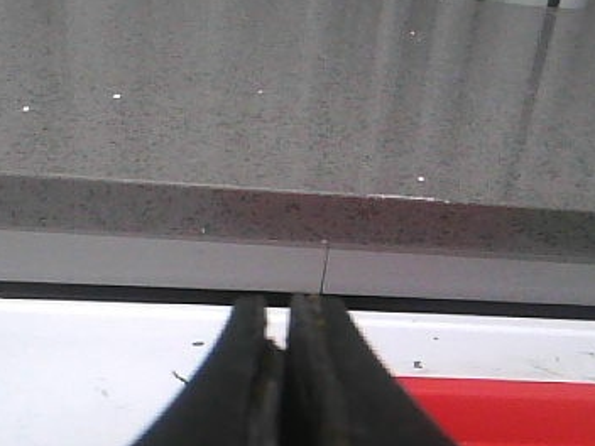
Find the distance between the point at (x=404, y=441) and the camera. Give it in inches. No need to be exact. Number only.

3

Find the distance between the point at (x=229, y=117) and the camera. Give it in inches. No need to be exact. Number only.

26

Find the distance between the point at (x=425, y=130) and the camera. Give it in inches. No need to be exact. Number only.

27

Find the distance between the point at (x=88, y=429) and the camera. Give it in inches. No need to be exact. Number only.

19

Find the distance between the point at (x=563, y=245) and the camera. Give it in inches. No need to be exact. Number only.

24

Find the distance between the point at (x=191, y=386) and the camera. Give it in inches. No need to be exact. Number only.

4

